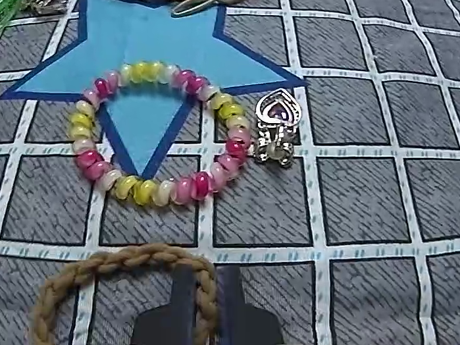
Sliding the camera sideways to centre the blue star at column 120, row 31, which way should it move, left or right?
Left.
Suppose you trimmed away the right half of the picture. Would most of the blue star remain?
Yes.
